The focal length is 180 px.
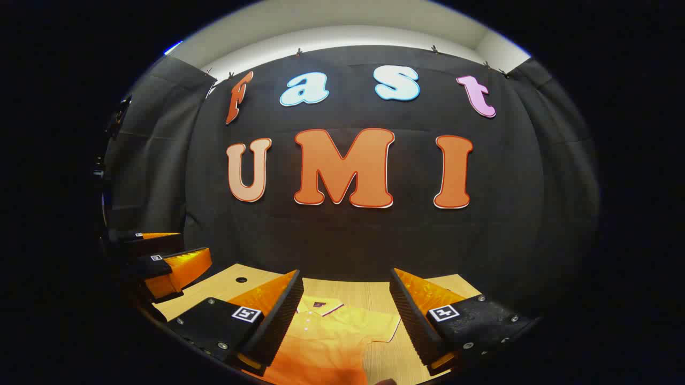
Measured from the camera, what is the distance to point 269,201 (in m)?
0.634

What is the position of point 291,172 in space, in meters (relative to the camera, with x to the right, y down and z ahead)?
(-0.188, -0.102, 0.603)

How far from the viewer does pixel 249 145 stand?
2.025 feet

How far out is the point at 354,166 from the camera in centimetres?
56.6

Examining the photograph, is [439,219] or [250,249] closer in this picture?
[439,219]

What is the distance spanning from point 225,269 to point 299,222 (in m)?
0.481

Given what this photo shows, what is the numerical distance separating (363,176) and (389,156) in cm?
11.7

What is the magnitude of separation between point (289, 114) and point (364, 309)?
0.834 m

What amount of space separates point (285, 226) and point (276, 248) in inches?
5.17

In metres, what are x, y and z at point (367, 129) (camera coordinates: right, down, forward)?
(0.082, -0.262, 0.545)

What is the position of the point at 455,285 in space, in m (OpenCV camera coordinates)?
(0.444, 0.399, 0.485)

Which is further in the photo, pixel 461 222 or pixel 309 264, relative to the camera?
pixel 309 264

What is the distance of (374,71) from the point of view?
51.3 cm

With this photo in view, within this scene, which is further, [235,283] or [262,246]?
[262,246]

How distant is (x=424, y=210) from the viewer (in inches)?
21.93

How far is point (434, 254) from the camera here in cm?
58.0

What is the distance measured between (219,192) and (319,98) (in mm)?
629

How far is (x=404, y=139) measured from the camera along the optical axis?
1.748ft

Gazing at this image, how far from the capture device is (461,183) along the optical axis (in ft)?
1.702

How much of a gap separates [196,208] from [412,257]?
978mm

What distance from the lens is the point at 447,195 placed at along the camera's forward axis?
0.534m
